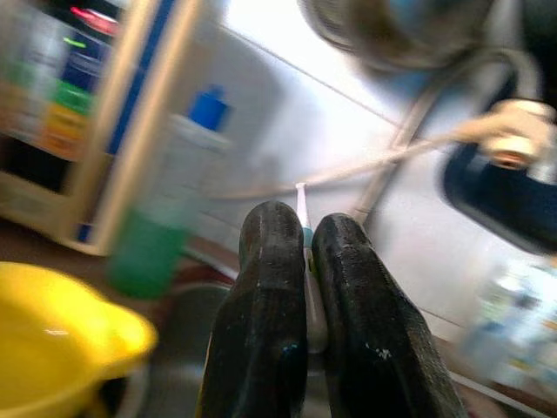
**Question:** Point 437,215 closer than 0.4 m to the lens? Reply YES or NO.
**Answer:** NO

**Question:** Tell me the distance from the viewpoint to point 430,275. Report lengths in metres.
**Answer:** 0.583

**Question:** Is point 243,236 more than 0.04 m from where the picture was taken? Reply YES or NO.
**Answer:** YES

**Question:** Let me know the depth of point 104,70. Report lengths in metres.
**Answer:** 0.272

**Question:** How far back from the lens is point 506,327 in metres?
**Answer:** 0.501

